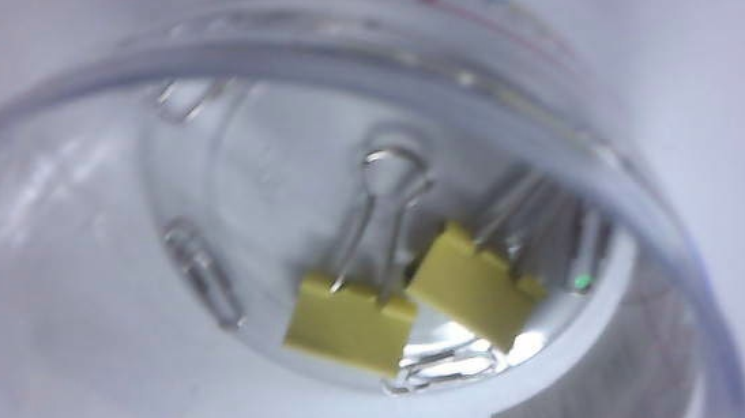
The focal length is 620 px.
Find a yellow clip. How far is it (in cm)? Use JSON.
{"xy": [462, 279], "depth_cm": 12.1}
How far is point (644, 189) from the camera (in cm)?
12.1
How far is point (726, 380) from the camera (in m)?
0.141
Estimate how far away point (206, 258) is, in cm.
13.9
